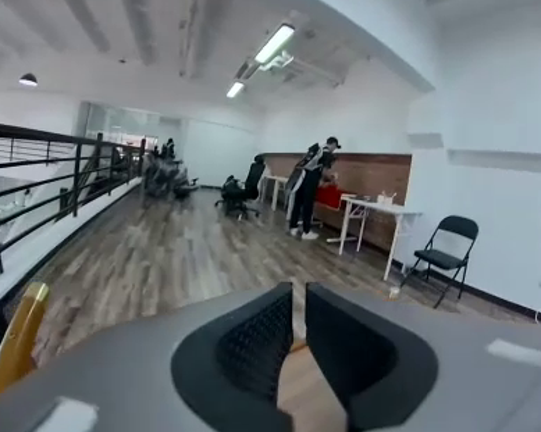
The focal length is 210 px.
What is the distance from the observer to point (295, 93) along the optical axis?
472.0 cm

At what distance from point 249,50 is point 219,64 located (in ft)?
4.06

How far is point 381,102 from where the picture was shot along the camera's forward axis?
2548 mm

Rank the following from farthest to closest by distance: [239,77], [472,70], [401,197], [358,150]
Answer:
[239,77], [358,150], [401,197], [472,70]

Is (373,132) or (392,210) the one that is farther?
(373,132)

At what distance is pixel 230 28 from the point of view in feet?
9.60

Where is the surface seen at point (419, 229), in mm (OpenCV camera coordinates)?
(1697, 209, 2081)

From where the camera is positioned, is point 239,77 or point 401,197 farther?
point 239,77

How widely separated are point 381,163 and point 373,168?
177 mm

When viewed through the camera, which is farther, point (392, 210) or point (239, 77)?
point (239, 77)

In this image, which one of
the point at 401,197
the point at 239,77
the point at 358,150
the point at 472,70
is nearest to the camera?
the point at 472,70

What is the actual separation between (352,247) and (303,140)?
2.67 m

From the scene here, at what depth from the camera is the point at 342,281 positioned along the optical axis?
1.96m

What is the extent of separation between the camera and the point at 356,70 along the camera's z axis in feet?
9.57

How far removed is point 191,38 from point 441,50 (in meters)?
4.39

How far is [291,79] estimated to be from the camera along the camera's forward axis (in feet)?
13.69

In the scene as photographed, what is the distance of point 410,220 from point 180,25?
4.96 m

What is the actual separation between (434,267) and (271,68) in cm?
419.8

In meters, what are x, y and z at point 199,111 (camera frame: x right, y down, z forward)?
(-2.109, -2.935, 5.486)

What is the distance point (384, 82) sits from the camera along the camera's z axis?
2.46m

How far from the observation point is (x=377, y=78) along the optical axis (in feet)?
8.40

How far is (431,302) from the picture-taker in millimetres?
1566

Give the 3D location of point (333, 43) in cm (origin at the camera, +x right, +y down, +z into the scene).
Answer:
(95.6, -276.3, 258.8)
